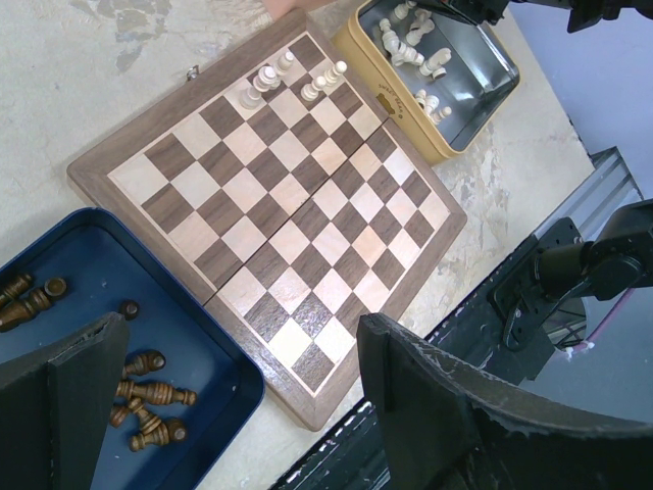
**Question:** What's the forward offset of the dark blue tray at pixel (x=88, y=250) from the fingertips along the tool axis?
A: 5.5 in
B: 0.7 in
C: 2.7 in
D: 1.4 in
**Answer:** A: 5.5 in

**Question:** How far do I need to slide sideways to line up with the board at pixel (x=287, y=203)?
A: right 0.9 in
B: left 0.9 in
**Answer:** A: right 0.9 in

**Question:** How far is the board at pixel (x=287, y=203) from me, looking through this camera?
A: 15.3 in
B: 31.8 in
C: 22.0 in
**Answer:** A: 15.3 in

